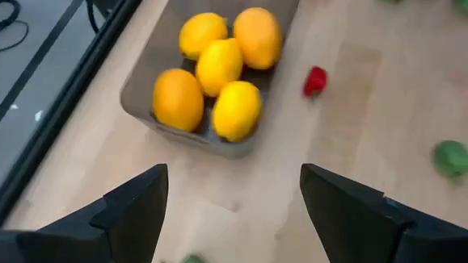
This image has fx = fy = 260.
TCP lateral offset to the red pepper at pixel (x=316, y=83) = 4.3 in right
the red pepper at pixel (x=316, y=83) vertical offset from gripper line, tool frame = 0.4 in up
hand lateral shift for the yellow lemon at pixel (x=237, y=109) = 0.6 in right
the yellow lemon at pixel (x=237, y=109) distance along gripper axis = 6.5 in
